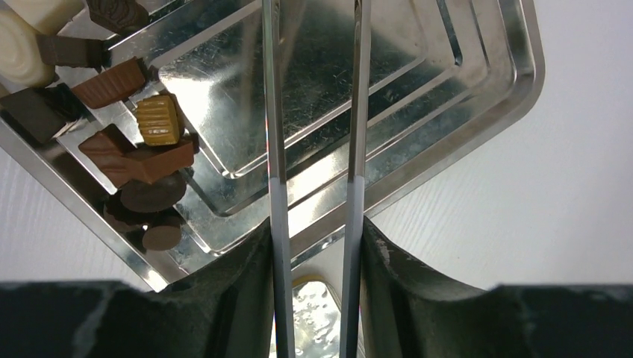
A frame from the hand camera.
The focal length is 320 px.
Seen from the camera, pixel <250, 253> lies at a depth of 9.6 centimeters.
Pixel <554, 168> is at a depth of 31.4 centimeters.
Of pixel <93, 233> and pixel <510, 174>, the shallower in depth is pixel <93, 233>.
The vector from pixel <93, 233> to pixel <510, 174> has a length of 34.4 centimeters.
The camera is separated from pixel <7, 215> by 19.7 centimeters.
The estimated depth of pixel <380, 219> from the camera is 27.6 centimeters.
